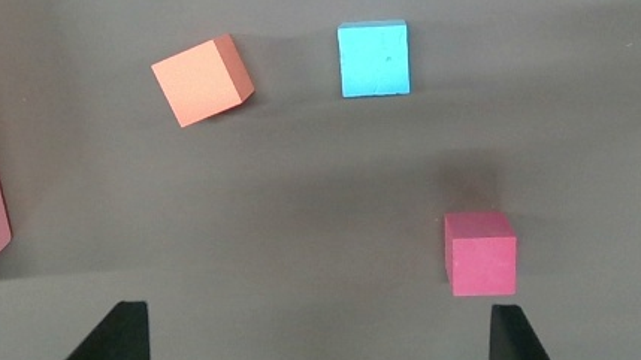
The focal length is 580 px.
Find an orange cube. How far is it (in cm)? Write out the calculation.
Location: (206, 81)
Opposite edges: (191, 49), (218, 112)
Size in the image = √((218 − 191)² + (112 − 49)²) = 69 px
Physical size ≈ 5.9 cm
Depth = focal length × physical size / size in the image = 580 × 5.9 / 69 = 49.6 cm
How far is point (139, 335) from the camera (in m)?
0.15
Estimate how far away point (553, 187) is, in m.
0.58
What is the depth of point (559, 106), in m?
0.56
